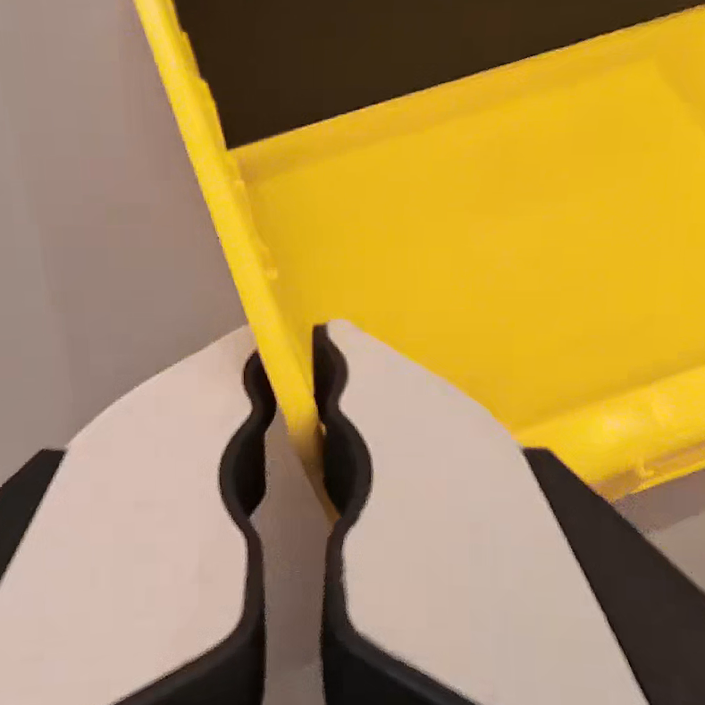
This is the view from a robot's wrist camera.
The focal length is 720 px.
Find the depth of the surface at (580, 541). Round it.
8 centimeters.

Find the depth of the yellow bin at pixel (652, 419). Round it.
15 centimeters.

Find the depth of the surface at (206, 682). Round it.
7 centimeters.

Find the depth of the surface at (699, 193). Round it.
24 centimeters.

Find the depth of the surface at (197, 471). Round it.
9 centimeters.

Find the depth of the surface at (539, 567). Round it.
8 centimeters.

